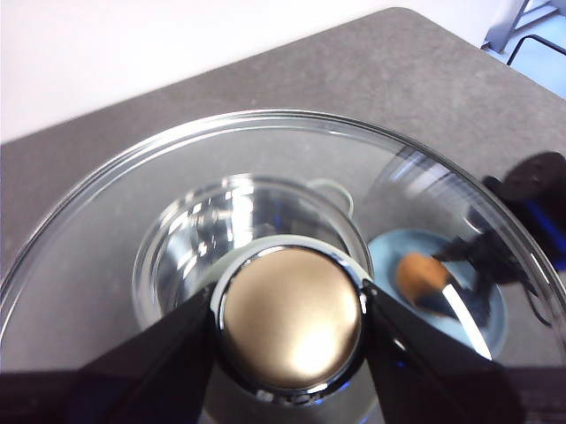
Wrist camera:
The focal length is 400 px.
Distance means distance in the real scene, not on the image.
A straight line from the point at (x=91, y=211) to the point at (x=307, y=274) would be 0.13 m long.
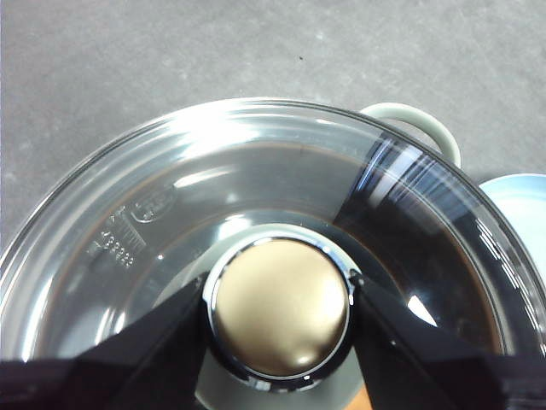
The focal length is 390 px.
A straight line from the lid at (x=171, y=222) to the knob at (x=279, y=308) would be 0.12 m long.
